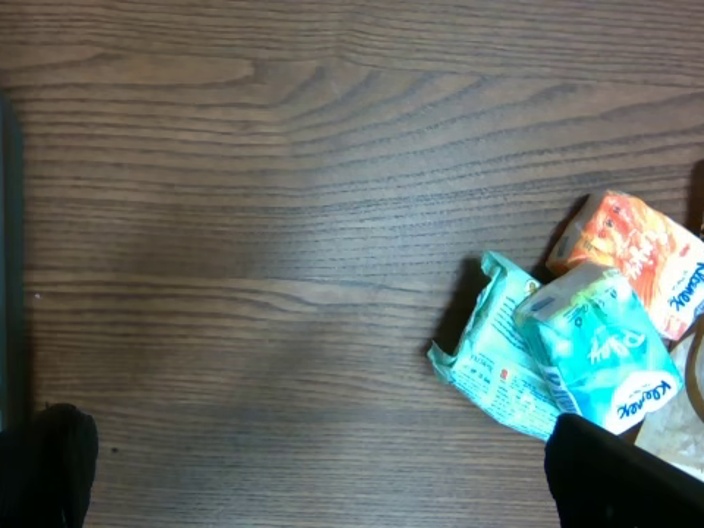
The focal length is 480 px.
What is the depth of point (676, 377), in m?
0.226
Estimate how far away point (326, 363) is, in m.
0.269
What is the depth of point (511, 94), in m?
0.274
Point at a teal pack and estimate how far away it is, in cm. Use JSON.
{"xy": [613, 379], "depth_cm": 22.3}
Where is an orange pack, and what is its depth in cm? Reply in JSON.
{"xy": [619, 235], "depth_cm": 25.1}
